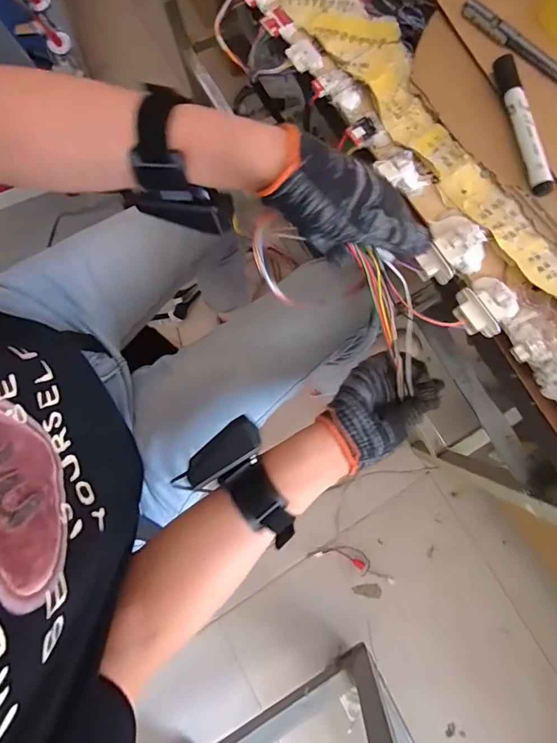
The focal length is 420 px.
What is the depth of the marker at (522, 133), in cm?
36.7
